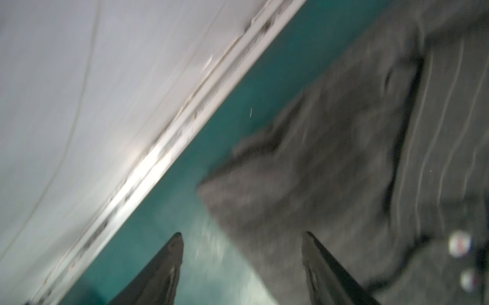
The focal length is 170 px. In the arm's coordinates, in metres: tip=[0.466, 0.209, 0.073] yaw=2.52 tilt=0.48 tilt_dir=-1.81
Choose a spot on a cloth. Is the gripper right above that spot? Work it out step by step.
Cloth: pixel (365, 167)
Spot straight below the gripper: (252, 209)
Gap right in the image ≈ 0.086 m
Gap up in the image ≈ 0.037 m
Image right, in the arm's axes = (cos(yaw), sin(yaw)) = (cos(2.52), sin(2.52)) = (-0.813, 0.582)
Image up, in the arm's axes = (-sin(yaw), cos(yaw)) = (-0.582, -0.813)
Move = gap right × image right + gap up × image up = 0.086 × (-0.813, 0.582) + 0.037 × (-0.582, -0.813) = (-0.091, 0.020) m
Target = tip + move = (0.466, 0.209) + (-0.091, 0.020) = (0.375, 0.229) m
Distance to move = √((-0.091)² + 0.020²) = 0.093 m
Lined up (within 0.02 m)? 0.093 ≥ 0.02, so no
